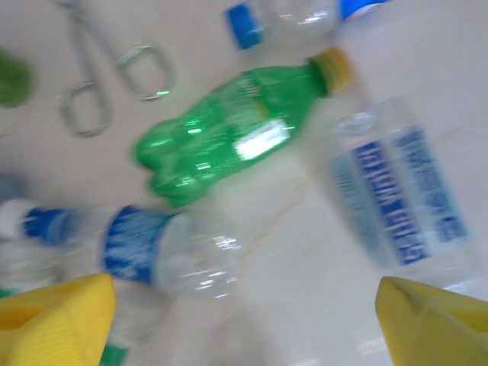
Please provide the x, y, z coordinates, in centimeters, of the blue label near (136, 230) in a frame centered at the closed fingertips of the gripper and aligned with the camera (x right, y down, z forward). (-7.4, -0.1, 11.0)
